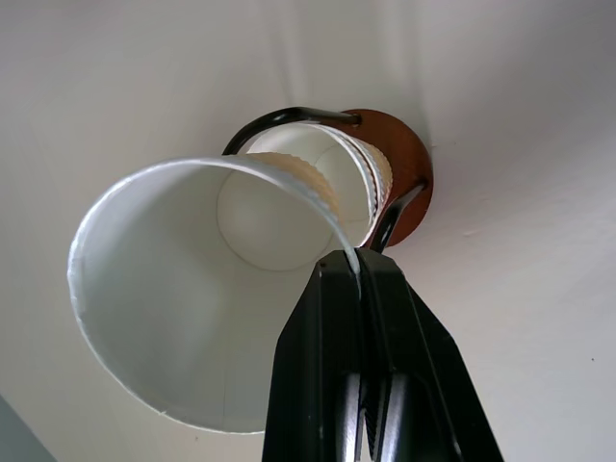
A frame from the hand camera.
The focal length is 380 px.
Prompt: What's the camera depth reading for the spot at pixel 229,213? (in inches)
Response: 6.6 inches

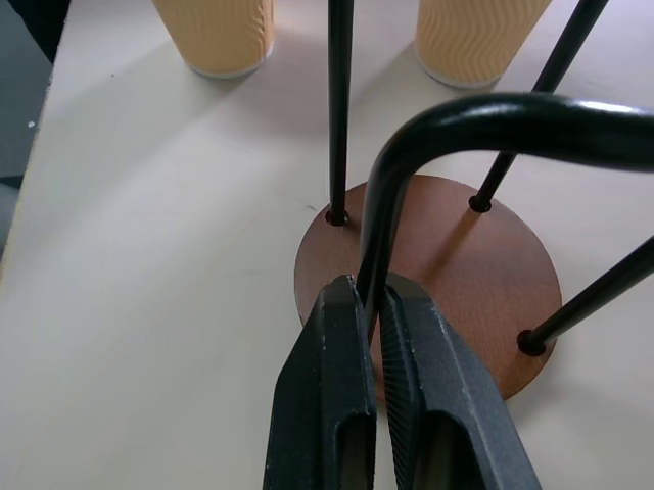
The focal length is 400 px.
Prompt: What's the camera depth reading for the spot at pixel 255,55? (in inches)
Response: 8.7 inches

